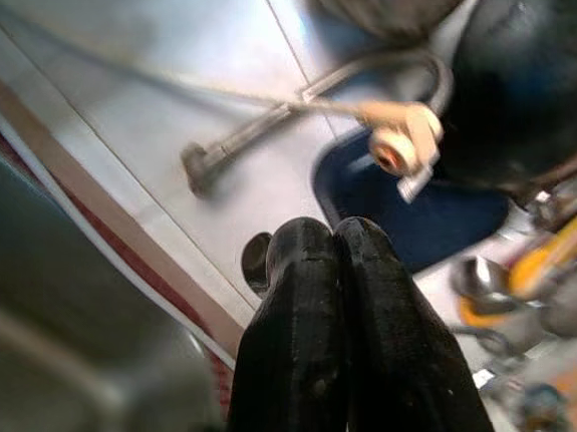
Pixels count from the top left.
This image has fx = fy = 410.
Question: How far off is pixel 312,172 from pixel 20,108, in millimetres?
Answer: Looks like 339 mm.

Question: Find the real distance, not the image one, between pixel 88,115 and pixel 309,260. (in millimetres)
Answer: Around 449 mm, point to point.

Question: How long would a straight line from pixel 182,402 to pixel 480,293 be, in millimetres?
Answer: About 520 mm.

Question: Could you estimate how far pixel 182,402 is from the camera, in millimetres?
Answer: 481 mm from the camera.

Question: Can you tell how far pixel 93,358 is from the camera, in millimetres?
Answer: Maybe 489 mm.

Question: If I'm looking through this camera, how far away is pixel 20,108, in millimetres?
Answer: Looks like 412 mm.

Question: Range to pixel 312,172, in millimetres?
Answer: 556 mm.

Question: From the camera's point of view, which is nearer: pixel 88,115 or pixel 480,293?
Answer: Looks like pixel 88,115.

